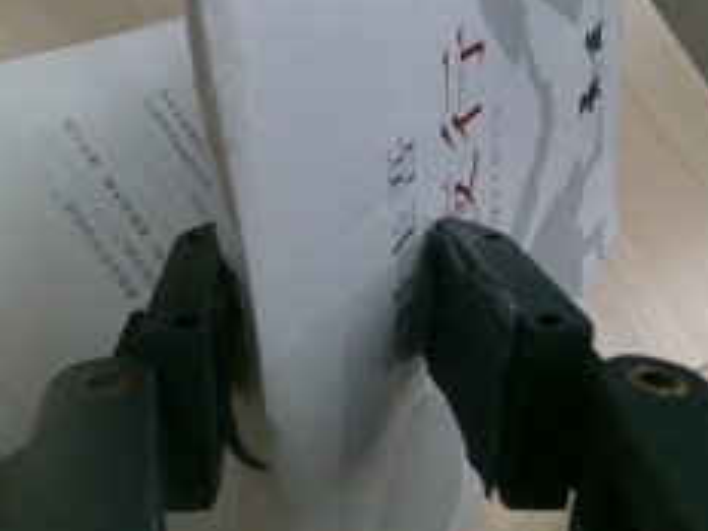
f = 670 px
| lens-to-pixel x=404, y=209 distance | 0.098 m |
| distance from pixel x=212, y=38 to pixel x=398, y=193 | 0.040 m |
| white book position in the image | x=10, y=221 |
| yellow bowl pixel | not found |
